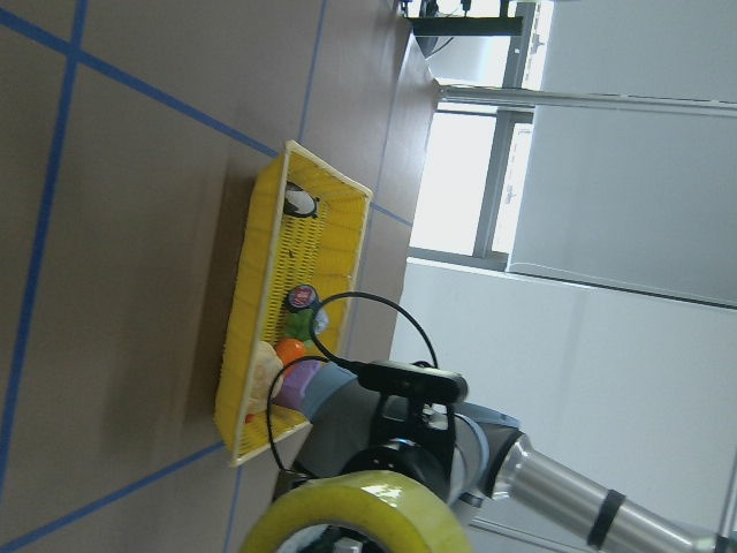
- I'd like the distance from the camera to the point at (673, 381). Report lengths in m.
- It's about 2.168 metres away.
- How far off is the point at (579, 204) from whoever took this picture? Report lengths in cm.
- It's roughly 233.0 centimetres from the lens.
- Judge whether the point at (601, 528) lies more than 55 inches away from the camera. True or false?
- false
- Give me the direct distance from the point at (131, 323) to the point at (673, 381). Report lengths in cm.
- About 224.1 centimetres apart.
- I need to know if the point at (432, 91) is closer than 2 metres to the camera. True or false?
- true
